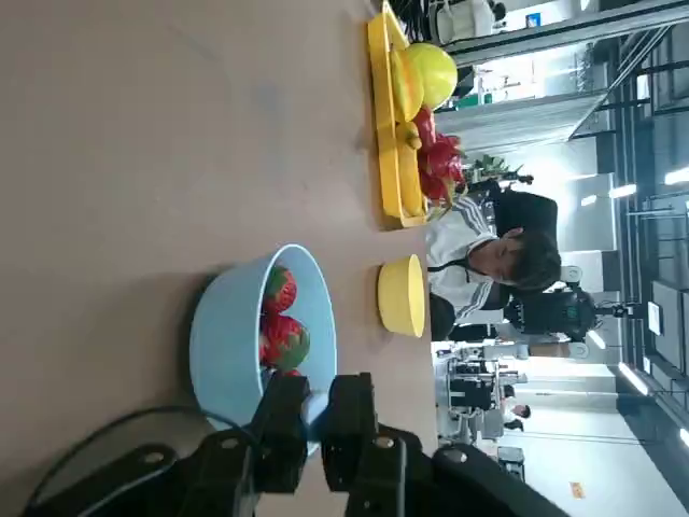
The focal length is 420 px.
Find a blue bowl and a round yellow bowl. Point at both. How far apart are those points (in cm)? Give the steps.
Blue bowl: at (223, 350), depth ≈ 19.2 cm
Round yellow bowl: at (401, 279), depth ≈ 55.2 cm
Difference across the image ≈ 12.9 cm
Depth difference = 55.2 − 19.2 = 36.0 cm
Distance = √(difference across the image² + depth difference²) = √(12.9² + 36.0²) = 38.2 cm
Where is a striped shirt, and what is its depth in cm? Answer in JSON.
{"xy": [460, 231], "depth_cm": 141.3}
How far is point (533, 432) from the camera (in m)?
5.969
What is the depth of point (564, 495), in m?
5.328
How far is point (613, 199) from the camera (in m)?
5.872
